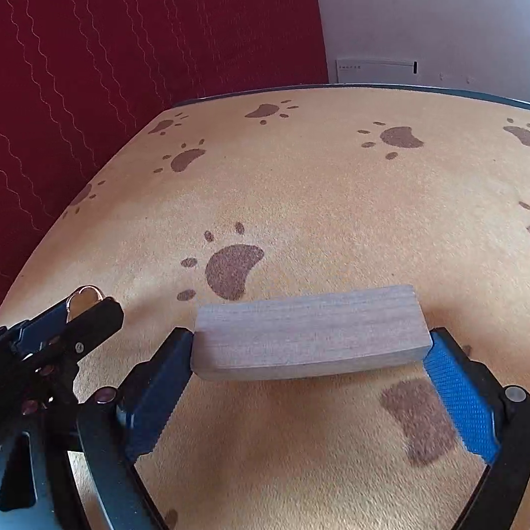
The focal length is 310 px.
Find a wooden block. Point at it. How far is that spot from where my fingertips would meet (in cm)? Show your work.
Where the fingertips would meet: pixel (314, 330), depth: about 12.9 cm
Wooden block: pixel (364, 329), depth: about 11.1 cm
Forward = object depth - fingertip depth = 11.1 - 12.9 = -1.8 cm
Right of the fingertips: about 1.8 cm
Down from the fingertips: about -0.5 cm
Distance = sqrt(forward^2 + right^2 + down^2) = sqrt((-1.8)^2 + 1.8^2 + (-0.5)^2) = 2.6 cm
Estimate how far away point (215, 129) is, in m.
0.341
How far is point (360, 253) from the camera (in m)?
0.188
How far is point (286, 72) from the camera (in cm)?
92.2
